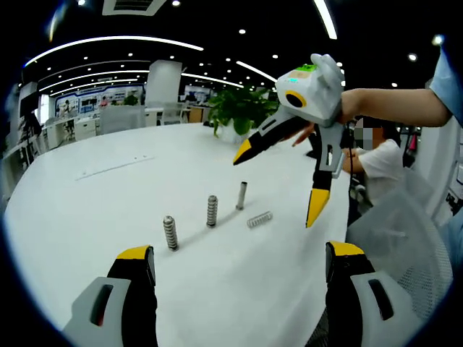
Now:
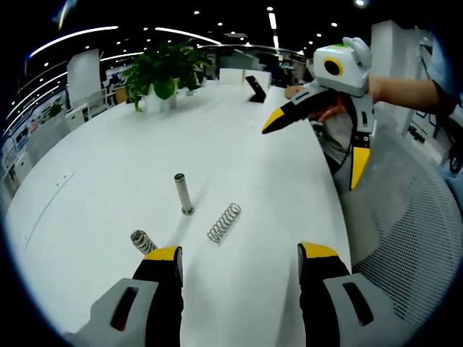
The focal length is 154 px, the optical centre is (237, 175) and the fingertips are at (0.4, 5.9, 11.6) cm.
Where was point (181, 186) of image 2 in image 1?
[243, 189]
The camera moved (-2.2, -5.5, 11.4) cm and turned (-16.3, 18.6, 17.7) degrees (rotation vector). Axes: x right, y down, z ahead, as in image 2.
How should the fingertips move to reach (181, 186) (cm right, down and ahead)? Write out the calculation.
In image 1: (243, 189)
Lens distortion: small
With the camera's turn undone = (243, 189) rotated by (16.3, -18.6, -17.7) degrees = (189, 150)
Disparity in y = 150 - 186 = -36 px
Pixels from centre = 150 - 175 = -25 px
Depth = (focal length * move down - pixels from centre * move ahead) / disparity = (154 * (-5.5) - (-25) * 11.4) / (-36) = (-847 - (-285)) / (-36) = -562 / (-36) = 15.6 cm
Right of the camera: about -6.0 cm
Down from the camera: about 1.1 cm
Offset = (right, down, depth) - fingertips = (-6.0, 1.1, 15.6) - (0.4, 5.9, 11.6) = (-6.4, -4.8, 4.0) cm
Between the fingers? no
